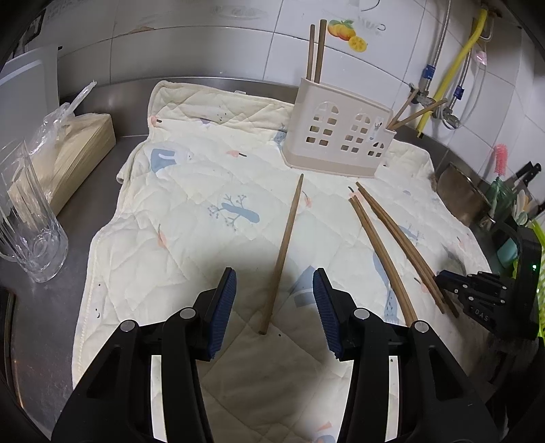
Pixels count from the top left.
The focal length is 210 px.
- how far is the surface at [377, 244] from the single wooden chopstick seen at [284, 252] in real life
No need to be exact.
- 122 millimeters
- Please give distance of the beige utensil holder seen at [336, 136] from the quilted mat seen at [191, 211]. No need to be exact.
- 239 millimeters
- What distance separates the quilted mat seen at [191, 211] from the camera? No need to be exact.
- 219 millimeters
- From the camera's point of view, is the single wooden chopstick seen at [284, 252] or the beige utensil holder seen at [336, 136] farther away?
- the beige utensil holder
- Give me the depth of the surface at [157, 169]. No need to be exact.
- 251 millimeters
